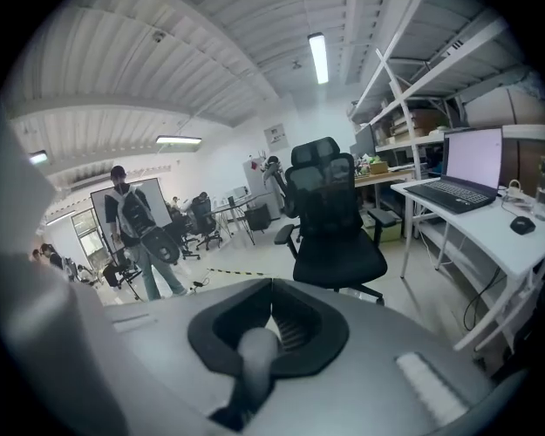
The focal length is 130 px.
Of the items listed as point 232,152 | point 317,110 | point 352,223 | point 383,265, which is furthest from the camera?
point 232,152

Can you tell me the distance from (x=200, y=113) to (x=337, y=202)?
336.0 centimetres

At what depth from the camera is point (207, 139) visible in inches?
142.25

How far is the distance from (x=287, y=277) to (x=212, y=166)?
4.021 metres

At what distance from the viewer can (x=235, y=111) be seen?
278.9 cm

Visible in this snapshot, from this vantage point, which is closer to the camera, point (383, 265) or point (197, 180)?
point (383, 265)

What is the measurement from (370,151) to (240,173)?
319.9cm

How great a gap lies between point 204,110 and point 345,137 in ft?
10.767

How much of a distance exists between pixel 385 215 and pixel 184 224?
12.614ft

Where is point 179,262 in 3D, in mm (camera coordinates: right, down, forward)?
(-2040, 970, 2453)

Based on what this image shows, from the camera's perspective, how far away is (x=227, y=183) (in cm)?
387.6

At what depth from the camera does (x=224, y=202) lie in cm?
307.5

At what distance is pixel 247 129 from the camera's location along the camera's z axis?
312.4cm

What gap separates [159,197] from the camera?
2002 mm

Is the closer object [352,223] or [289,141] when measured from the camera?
[352,223]

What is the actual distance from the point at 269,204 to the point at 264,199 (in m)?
0.169

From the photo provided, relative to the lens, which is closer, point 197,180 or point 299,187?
point 299,187

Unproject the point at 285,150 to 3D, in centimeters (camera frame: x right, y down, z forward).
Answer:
(31.8, -164.2, 297.0)

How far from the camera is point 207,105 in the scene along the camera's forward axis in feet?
6.547

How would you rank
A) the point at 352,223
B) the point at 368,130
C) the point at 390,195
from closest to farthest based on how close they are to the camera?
1. the point at 352,223
2. the point at 368,130
3. the point at 390,195

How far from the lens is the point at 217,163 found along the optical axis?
12.393 ft

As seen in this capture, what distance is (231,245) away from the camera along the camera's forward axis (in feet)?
8.457

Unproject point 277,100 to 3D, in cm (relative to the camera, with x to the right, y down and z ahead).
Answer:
(12.8, -288.0, 258.2)
